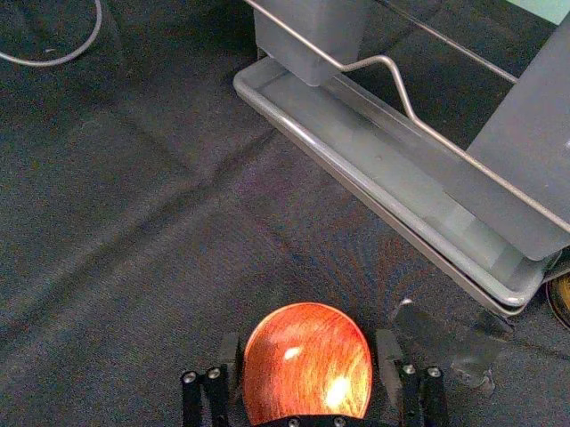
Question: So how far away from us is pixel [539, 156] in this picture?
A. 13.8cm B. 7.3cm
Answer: A. 13.8cm

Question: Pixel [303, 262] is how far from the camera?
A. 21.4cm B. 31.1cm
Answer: A. 21.4cm

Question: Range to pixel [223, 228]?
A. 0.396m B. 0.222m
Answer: B. 0.222m

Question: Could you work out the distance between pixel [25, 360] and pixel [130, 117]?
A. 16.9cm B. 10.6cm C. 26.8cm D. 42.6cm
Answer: A. 16.9cm

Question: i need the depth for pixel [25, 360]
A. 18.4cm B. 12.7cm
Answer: A. 18.4cm

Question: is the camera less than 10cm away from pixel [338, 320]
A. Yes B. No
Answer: B. No

